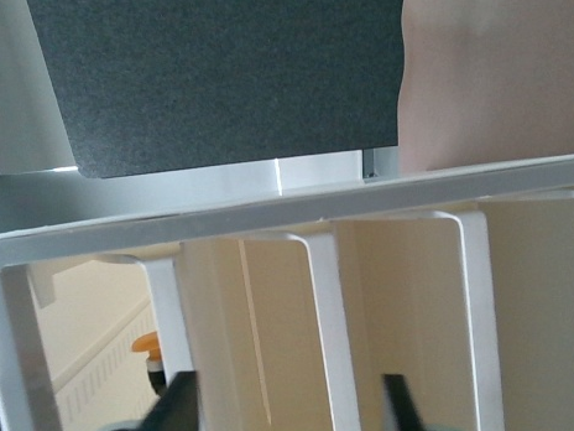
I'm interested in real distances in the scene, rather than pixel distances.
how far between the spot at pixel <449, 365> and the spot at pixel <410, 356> 1.6 in.
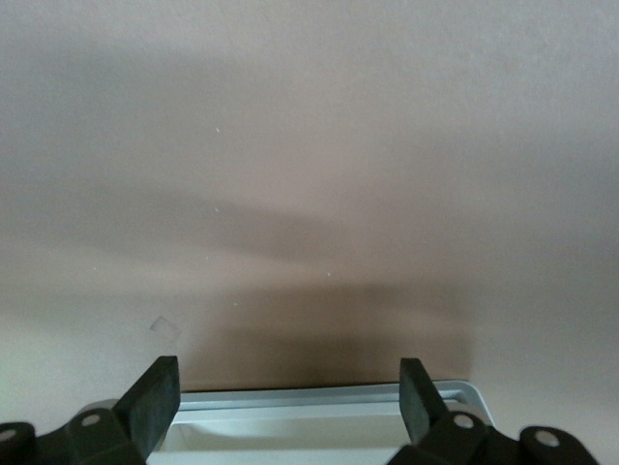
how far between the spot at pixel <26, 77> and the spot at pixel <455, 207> 11.6 in.
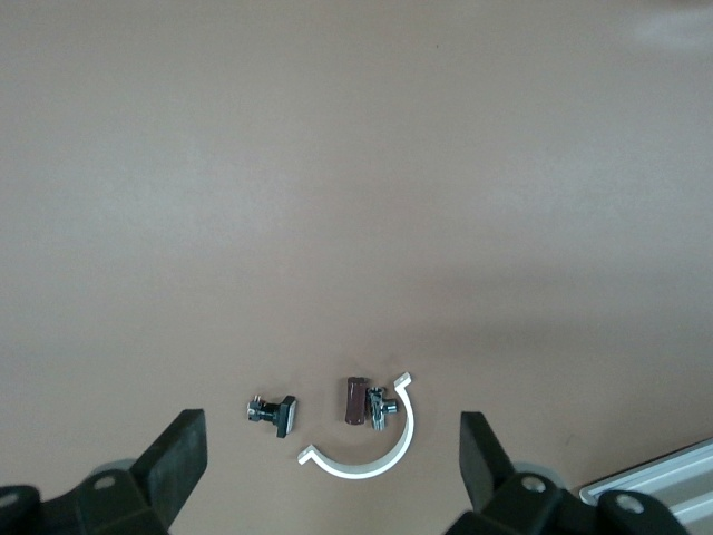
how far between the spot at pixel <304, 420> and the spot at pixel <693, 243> 24.7 in.
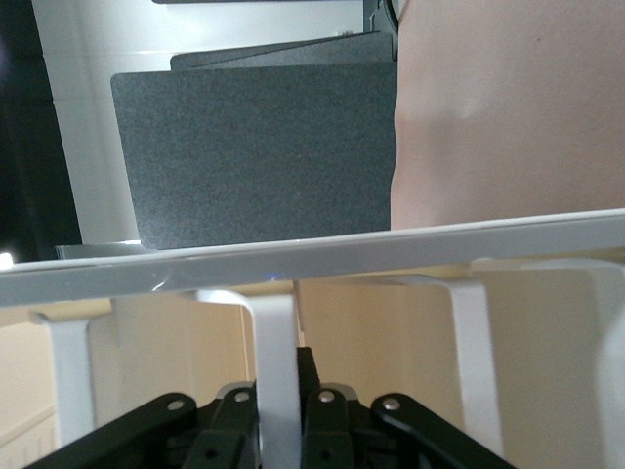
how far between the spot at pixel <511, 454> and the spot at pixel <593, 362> 3.2 in.
